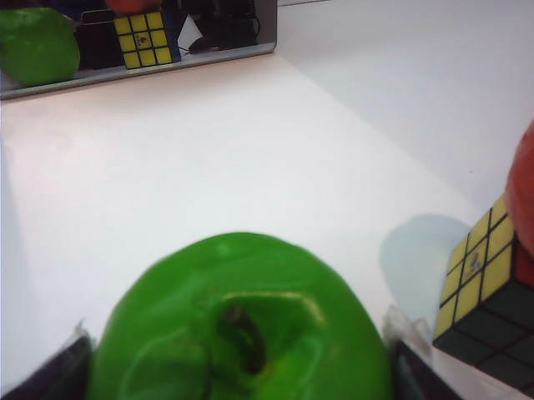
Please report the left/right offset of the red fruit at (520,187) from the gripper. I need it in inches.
I'd say 3.3 inches right.

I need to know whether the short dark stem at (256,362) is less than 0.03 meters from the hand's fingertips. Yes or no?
yes

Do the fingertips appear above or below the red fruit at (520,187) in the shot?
In the shot, the fingertips are below the red fruit at (520,187).

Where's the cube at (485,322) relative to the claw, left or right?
Should be right.

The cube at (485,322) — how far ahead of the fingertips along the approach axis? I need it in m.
Roughly 0.038 meters ahead of the tips.

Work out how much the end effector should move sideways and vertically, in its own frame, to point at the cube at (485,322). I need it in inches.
Shift 3.4 inches right and 1.1 inches down.

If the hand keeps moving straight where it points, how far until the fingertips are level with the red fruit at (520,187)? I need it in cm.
3.9 centimeters along the approach axis.

